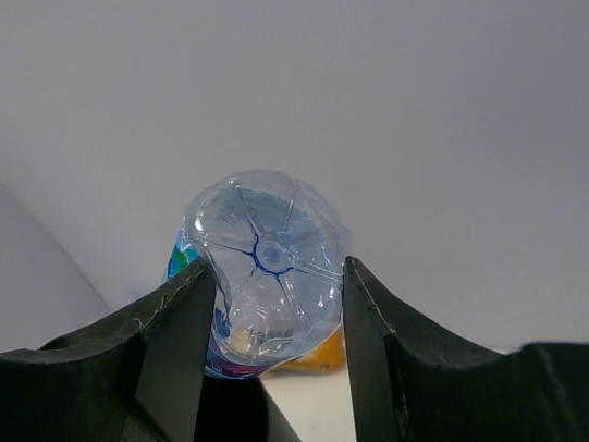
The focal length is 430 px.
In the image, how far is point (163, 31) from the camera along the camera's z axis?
469mm

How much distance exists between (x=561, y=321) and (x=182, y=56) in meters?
0.523

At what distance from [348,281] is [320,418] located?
0.509 meters

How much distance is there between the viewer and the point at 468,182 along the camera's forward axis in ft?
1.390

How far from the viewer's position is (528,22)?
0.322 m

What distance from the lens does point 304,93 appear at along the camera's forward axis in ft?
1.443

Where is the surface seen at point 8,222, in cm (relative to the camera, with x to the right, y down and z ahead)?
(-57.7, 0.3, 85.2)

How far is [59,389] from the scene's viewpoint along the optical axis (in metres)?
0.052

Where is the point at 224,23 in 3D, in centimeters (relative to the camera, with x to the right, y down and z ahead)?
(-7.2, -20.3, 43.2)

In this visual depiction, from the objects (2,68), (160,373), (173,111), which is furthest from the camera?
(2,68)

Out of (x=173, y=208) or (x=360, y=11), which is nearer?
(x=360, y=11)

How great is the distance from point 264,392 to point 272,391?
34.8cm

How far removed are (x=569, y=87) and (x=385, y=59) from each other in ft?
0.496

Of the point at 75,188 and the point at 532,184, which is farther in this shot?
the point at 75,188

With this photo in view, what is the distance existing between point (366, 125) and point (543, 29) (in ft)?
0.558

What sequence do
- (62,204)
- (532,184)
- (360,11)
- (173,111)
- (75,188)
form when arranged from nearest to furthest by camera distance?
1. (360,11)
2. (532,184)
3. (173,111)
4. (75,188)
5. (62,204)

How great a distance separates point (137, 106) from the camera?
556mm

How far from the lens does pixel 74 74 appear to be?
0.572 meters

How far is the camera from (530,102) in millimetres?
355

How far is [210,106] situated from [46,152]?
38.7 cm

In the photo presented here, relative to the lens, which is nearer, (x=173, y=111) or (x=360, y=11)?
(x=360, y=11)

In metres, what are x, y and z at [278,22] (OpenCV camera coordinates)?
(-0.016, -0.192, 0.407)

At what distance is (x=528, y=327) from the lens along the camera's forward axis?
0.505 metres
